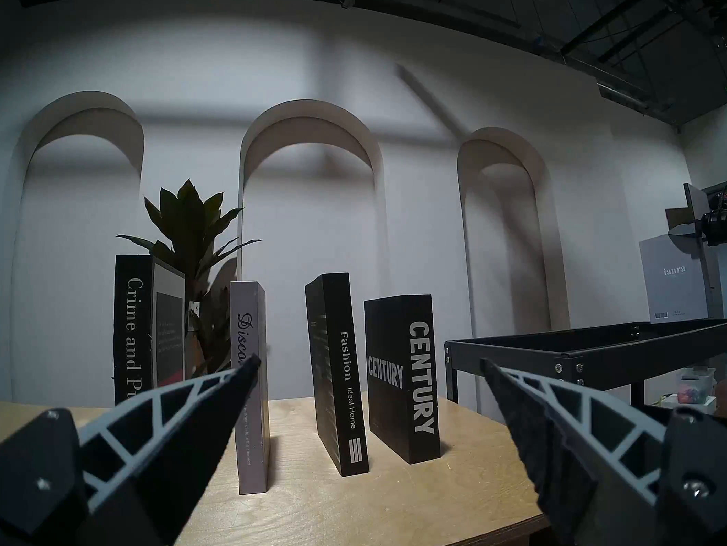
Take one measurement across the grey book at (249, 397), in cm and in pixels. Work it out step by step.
Physical size ≈ 23.9 cm
Endpoints: (246, 281), (253, 493)
Apparent size = √((253 - 246)² + (493 - 281)²) = 212 px
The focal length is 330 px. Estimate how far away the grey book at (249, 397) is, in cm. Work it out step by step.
Distance from the camera = focal length · physical size / apparent size = 330 · 23.9 / 212 = 37.2 cm
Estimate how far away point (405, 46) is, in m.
2.106
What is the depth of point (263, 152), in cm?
192.7
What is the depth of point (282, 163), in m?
1.951
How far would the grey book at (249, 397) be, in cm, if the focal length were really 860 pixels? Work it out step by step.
Distance from the camera = focal length · physical size / apparent size = 860 · 23.9 / 212 = 97.0 cm
